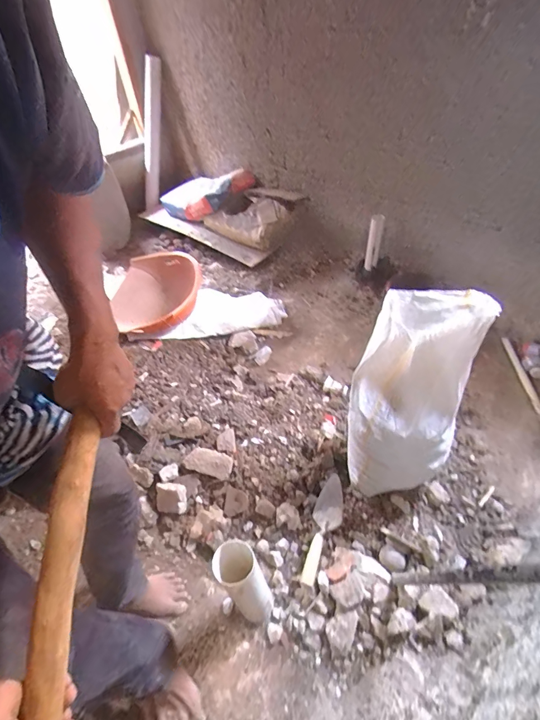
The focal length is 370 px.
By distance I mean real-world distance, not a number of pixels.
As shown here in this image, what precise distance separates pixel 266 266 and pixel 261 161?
541 mm

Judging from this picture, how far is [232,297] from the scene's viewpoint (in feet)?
5.428

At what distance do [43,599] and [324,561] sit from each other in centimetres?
74.4

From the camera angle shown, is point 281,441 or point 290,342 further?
point 290,342

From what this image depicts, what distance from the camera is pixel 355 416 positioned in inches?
38.42

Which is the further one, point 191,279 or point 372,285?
point 372,285

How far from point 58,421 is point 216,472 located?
2.205ft

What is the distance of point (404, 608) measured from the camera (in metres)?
0.888

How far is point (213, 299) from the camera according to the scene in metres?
1.638

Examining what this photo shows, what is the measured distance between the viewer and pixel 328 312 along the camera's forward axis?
1667 mm

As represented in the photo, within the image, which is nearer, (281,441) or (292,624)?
(292,624)

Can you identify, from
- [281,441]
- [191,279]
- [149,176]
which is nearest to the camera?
[281,441]

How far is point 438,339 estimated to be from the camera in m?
0.882

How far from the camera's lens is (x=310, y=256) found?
1837 millimetres

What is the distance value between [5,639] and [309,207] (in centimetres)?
179.5

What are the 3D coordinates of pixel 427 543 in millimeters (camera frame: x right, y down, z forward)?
(405, 473, 963)

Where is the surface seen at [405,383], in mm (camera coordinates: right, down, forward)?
(346, 59, 951)

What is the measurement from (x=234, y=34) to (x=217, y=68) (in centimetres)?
17.8

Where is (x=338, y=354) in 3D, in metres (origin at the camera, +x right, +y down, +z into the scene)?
(0.276, -0.021, 1.493)

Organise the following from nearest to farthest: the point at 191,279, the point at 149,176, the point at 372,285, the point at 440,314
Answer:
1. the point at 440,314
2. the point at 191,279
3. the point at 372,285
4. the point at 149,176

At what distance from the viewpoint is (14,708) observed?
0.372m

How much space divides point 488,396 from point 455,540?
0.527 metres

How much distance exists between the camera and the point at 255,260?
1.786 metres
